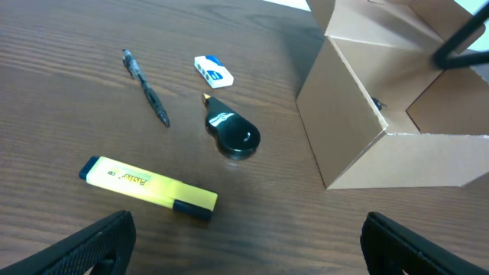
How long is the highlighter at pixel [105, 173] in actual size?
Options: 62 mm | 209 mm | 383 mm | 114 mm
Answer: 114 mm
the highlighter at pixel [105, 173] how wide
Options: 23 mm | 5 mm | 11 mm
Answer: 23 mm
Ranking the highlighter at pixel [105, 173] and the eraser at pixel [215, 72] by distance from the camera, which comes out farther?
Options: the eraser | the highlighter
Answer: the eraser
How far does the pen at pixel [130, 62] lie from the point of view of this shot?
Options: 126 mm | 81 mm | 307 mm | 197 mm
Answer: 307 mm
